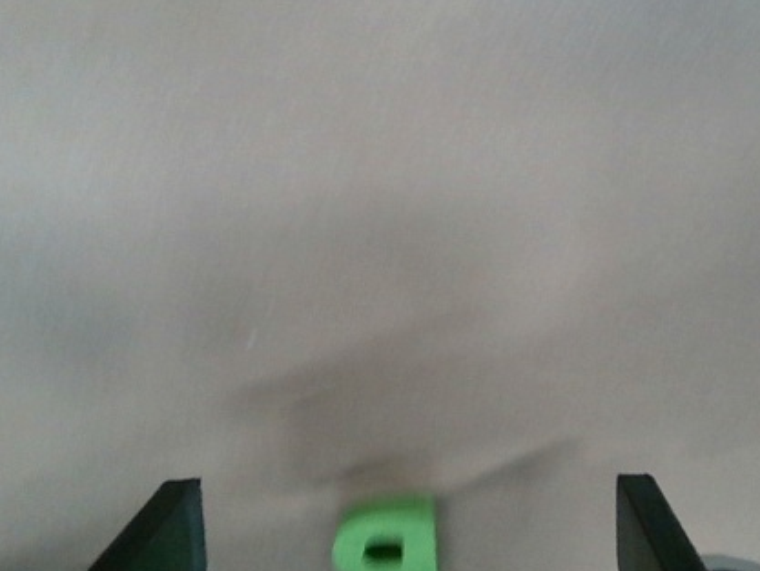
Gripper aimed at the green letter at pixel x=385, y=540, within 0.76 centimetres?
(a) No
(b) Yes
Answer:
(a)
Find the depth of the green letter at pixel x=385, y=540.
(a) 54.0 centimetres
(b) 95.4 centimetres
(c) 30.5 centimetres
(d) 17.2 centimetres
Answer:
(d)
